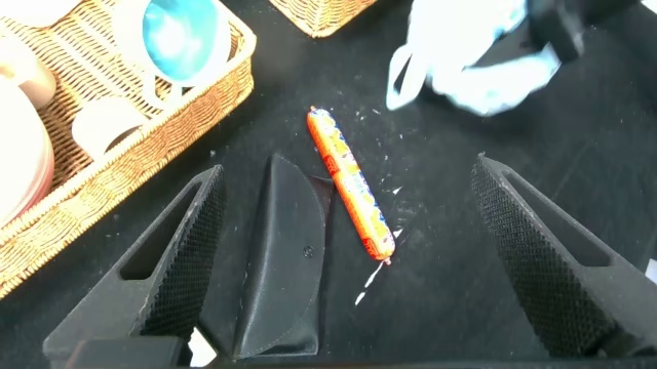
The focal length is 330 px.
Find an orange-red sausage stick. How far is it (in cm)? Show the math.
Location: (349, 195)
Endpoints: (338, 191), (365, 178)
Apparent size = √((365 - 338)² + (191 - 178)²) = 30 px
Actual size ≈ 2.9 cm
Distance = focal length · actual size / apparent size = 330 · 2.9 / 30 = 31.9 cm
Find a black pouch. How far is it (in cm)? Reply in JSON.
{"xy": [277, 256], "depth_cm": 26.8}
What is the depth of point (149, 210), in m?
0.300
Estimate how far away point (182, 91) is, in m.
0.291
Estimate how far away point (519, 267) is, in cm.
9.2
